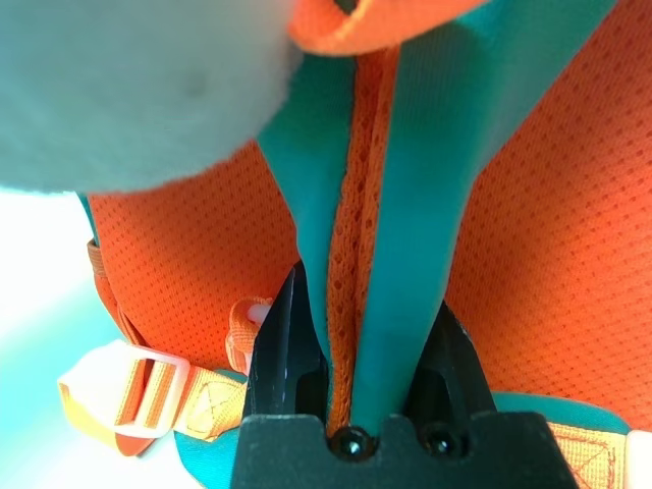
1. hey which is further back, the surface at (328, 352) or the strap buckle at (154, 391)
strap buckle at (154, 391)
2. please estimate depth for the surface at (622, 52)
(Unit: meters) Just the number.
0.09
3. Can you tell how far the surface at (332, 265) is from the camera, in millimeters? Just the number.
76
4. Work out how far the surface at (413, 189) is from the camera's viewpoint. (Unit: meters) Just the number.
0.07
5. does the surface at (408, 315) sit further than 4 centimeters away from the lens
Yes
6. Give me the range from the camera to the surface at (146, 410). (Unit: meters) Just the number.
0.16
